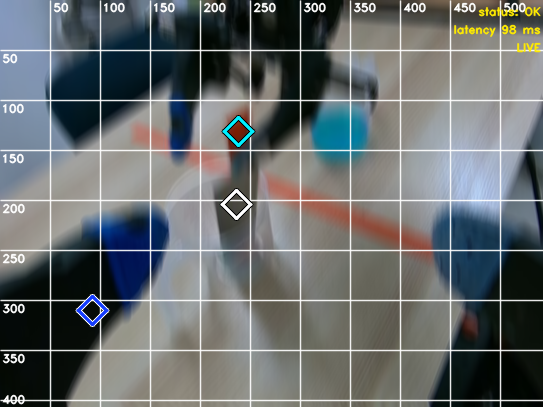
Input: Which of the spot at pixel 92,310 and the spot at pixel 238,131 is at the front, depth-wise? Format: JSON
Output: {"result": "spot at pixel 92,310"}
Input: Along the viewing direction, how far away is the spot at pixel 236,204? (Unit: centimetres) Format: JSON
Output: {"result_cm": 25.9}
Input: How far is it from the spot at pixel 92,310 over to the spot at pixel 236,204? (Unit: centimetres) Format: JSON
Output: {"result_cm": 17.6}
